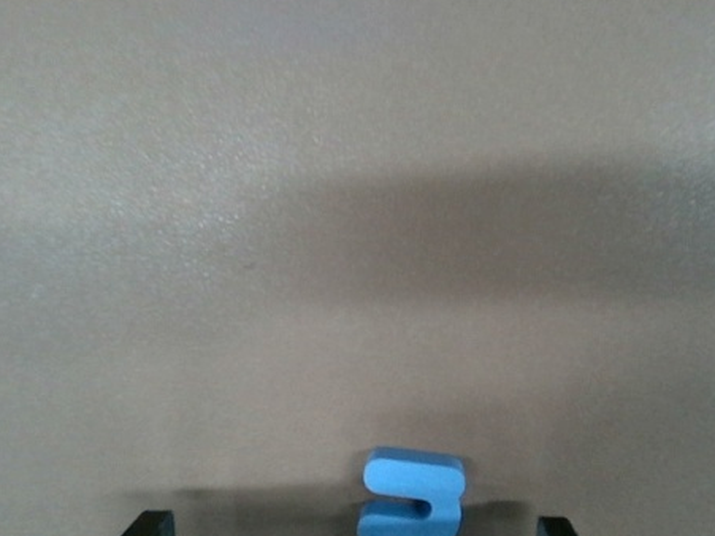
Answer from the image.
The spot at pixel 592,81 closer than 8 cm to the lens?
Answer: No.
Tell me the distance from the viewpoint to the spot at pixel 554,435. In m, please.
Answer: 0.15
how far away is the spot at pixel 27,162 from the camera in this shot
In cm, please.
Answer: 15
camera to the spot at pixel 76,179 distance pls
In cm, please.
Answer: 15
